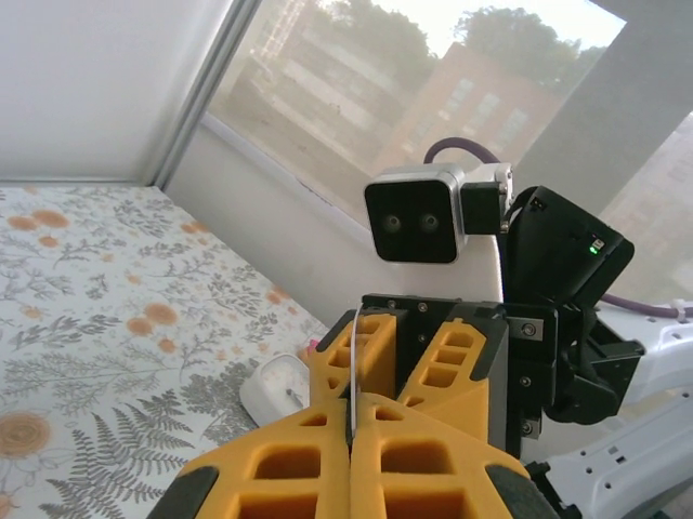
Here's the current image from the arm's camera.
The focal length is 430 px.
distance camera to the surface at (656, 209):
0.661 metres.
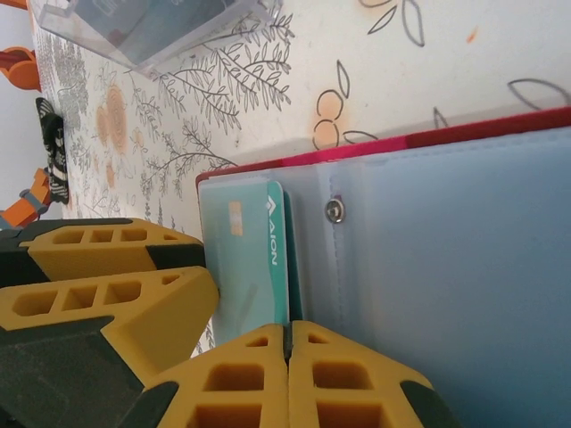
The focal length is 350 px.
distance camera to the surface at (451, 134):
0.067 metres.
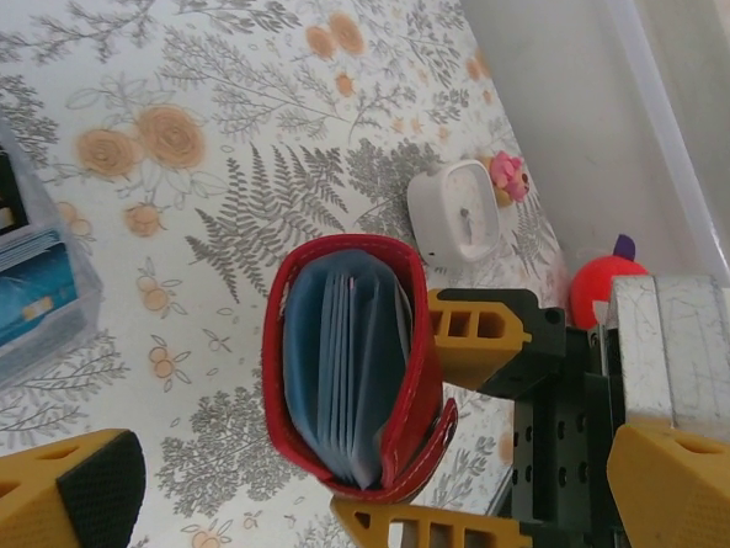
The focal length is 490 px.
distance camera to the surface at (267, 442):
0.288 metres.
